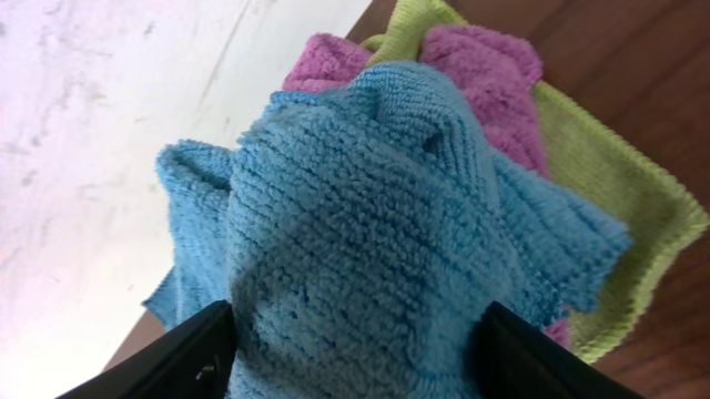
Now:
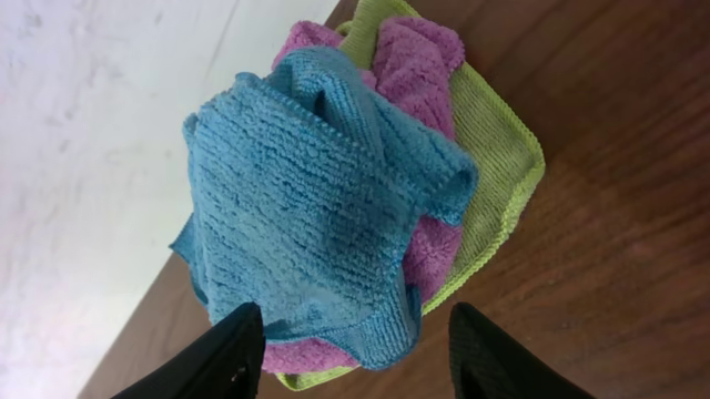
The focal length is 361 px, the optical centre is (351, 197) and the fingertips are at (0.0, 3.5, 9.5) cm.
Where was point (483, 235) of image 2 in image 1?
[592, 316]
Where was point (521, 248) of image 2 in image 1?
[653, 336]
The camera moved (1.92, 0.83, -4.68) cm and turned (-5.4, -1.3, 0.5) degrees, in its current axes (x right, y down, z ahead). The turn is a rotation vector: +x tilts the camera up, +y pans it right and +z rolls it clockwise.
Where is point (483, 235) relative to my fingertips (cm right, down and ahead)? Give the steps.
Same point in image 1: (592, 316)
Lens distortion: small
Without the rotation = (592, 316) rotated by (5.4, 1.3, -0.5) degrees = (598, 279)
Shift in x = 598 - 483 = 115 px
Pixels from centre = 598 - 351 = 247 px
Depth = (focal length · move right - pixels from centre · move ahead) / shift = (361 · 1.92 - 247 · (-4.68)) / 115 = (693.12 - (-1155.96)) / 115 = 1849.08 / 115 = 16.1 cm
Right of the camera = (x - centre x) · depth / focal length = (483 - 351) · 16.1 / 361 = 5.9 cm
Down from the camera = (y - centre y) · depth / focal length = (235 - 197) · 16.1 / 361 = 1.7 cm
From the fingertips = (right, down, depth) - fingertips = (5.9, 1.7, 16.1) - (0.0, 3.5, 9.5) = (5.9, -1.8, 6.6) cm
Is that point where the fingertips would close? no
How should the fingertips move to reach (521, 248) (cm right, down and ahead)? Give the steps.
Same point in image 1: (653, 336)
Lens distortion: small
Without the rotation = (653, 336) rotated by (5.4, 1.3, -0.5) degrees = (659, 298)
Shift in x = 659 - 521 = 138 px
Pixels from centre = 659 - 351 = 308 px
Depth = (focal length · move right - pixels from centre · move ahead) / shift = (361 · 1.92 - 308 · (-4.68)) / 138 = (693.12 - (-1441.44)) / 138 = 2134.56 / 138 = 15.5 cm
Right of the camera = (x - centre x) · depth / focal length = (521 - 351) · 15.5 / 361 = 7.3 cm
Down from the camera = (y - centre y) · depth / focal length = (248 - 197) · 15.5 / 361 = 2.2 cm
From the fingertips = (right, down, depth) - fingertips = (7.3, 2.2, 15.5) - (0.0, 3.5, 9.5) = (7.3, -1.3, 6.0) cm
Is that point where the fingertips would close? no
